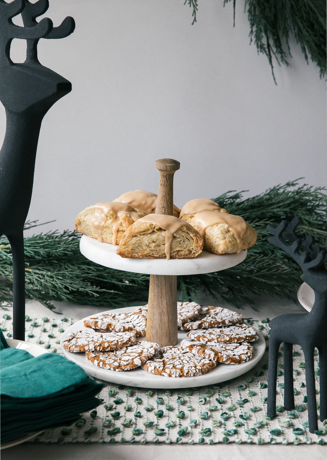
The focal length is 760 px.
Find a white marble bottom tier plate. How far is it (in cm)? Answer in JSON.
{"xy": [159, 380], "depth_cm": 100.7}
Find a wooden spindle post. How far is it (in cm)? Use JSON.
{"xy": [164, 282], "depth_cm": 108.8}
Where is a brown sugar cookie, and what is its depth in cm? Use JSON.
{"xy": [123, 356], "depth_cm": 104.9}
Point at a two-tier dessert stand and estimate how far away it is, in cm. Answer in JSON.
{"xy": [161, 300], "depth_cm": 109.4}
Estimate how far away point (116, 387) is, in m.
1.043
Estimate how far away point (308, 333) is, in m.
0.932
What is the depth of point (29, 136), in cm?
98.6
